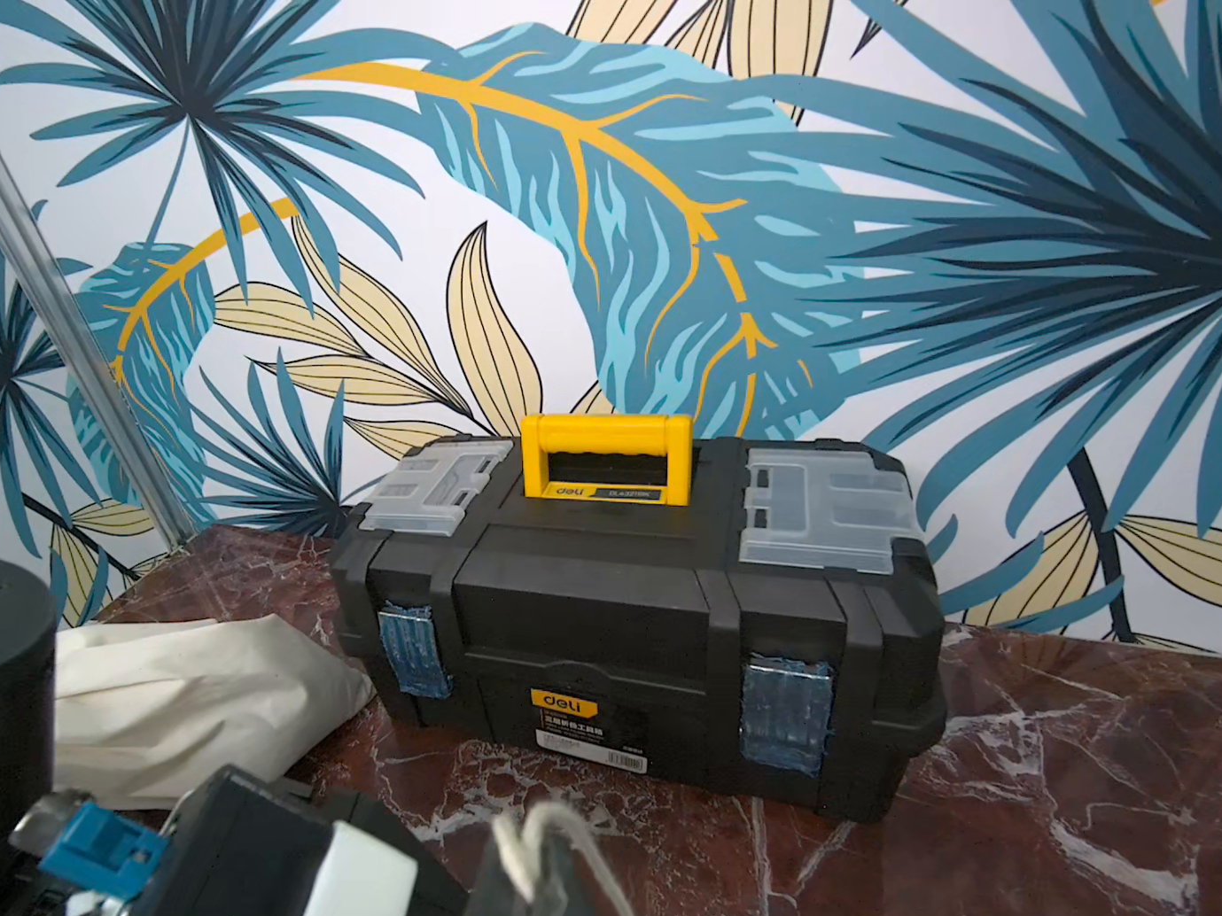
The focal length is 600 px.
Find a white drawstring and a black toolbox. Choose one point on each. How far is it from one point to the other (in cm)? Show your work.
White drawstring: pixel (517, 843), depth ≈ 8.8 cm
Black toolbox: pixel (712, 640), depth ≈ 34.7 cm
Gap across the image ≈ 11.2 cm
Depth gap = 34.7 − 8.8 = 25.9 cm
Distance = √(gap across the image² + depth gap²) = √(11.2² + 25.9²) = 28.2 cm
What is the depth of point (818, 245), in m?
0.445
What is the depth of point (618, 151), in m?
0.460
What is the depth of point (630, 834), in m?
0.424
